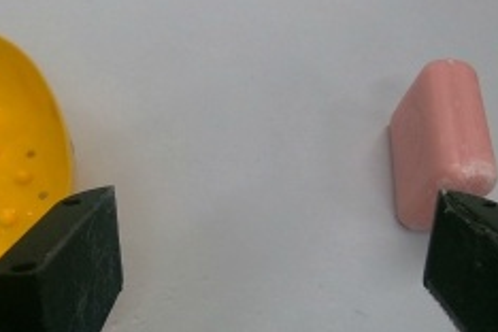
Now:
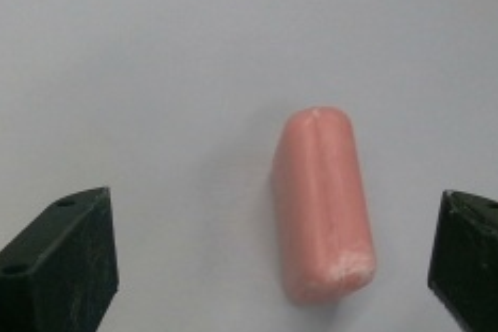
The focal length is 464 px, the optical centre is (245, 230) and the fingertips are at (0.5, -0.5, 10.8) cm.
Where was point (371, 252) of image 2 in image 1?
[494, 164]
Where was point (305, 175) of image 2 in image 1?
[439, 103]
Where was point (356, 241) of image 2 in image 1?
[483, 153]
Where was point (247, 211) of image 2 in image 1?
[364, 152]
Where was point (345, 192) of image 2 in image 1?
[474, 118]
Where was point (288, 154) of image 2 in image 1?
[420, 91]
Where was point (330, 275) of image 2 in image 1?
[462, 173]
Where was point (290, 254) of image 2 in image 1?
[413, 173]
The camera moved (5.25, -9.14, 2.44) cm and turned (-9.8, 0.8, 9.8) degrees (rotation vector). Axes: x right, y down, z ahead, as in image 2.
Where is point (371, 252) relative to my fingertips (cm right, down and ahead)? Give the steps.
In image 1: (494, 164)
Lens distortion: small
With the camera's turn undone = (494, 164) rotated by (9.8, -0.8, -9.8) degrees = (475, 38)
Disparity in y = 38 - 252 = -214 px
Pixels from centre = 38 - 230 = -192 px
Depth = (focal length × move down - pixels from centre × move ahead) / disparity = (464 × (-9.14) - (-192) × 2.44) / (-214) = (-4240.96 - (-468.48)) / (-214) = -3772.48 / (-214) = 17.6 cm
Right of the camera = (x - centre x) × depth / focal length = (371 - 245) × 17.6 / 464 = 4.8 cm
Down from the camera = (y - centre y) × depth / focal length = (252 - 230) × 17.6 / 464 = 0.8 cm
From the fingertips = (right, down, depth) - fingertips = (4.8, 0.8, 17.6) - (0.5, -0.5, 10.8) = (4.3, 1.3, 6.8) cm
Would the fingertips close on that exact spot? no
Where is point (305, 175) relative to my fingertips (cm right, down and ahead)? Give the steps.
In image 1: (439, 103)
Lens distortion: small
With the camera's turn undone = (439, 103) rotated by (9.8, -0.8, -9.8) degrees = (412, -20)
Disparity in y = -20 - 175 = -195 px
Pixels from centre = -20 - 230 = -250 px
Depth = (focal length × move down - pixels from centre × move ahead) / disparity = (464 × (-9.14) - (-250) × 2.44) / (-195) = (-4240.96 - (-610)) / (-195) = -3630.96 / (-195) = 18.6 cm
Right of the camera = (x - centre x) × depth / focal length = (305 - 245) × 18.6 / 464 = 2.4 cm
Down from the camera = (y - centre y) × depth / focal length = (175 - 230) × 18.6 / 464 = -2.2 cm
From the fingertips = (right, down, depth) - fingertips = (2.4, -2.2, 18.6) - (0.5, -0.5, 10.8) = (1.9, -1.7, 7.8) cm
Would the fingertips close on that exact spot? no
